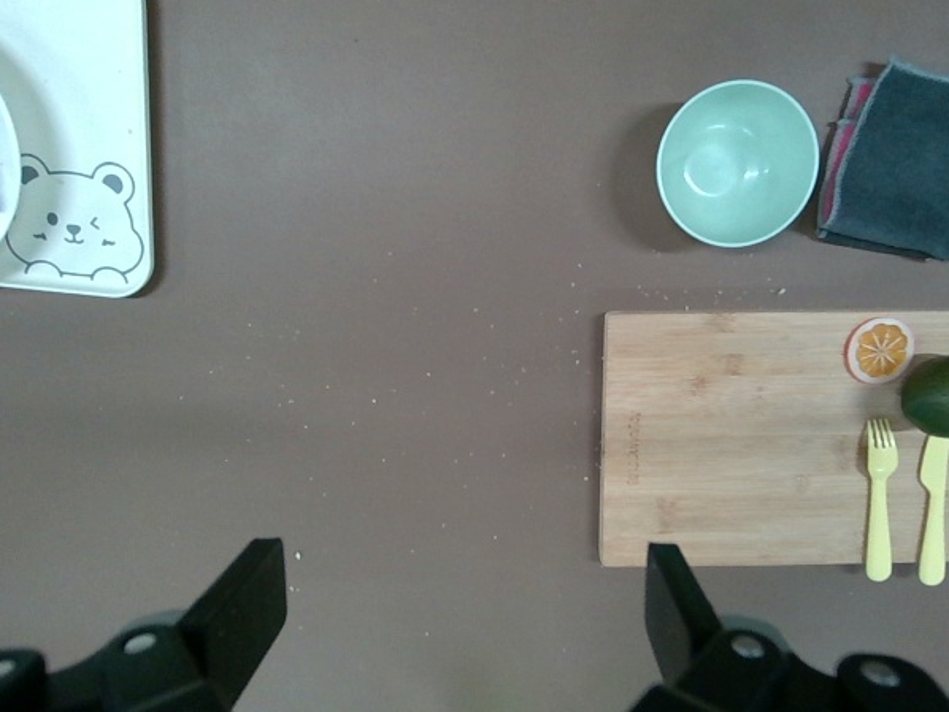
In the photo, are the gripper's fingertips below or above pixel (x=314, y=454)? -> In the photo, the gripper's fingertips are below pixel (x=314, y=454).
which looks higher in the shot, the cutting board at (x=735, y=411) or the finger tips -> The cutting board at (x=735, y=411) is higher in the shot.
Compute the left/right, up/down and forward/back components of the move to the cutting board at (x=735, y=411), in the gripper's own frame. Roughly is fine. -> Move the gripper 21 cm right, 5 cm down and 36 cm forward.
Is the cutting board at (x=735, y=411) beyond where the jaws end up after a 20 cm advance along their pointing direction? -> Yes.
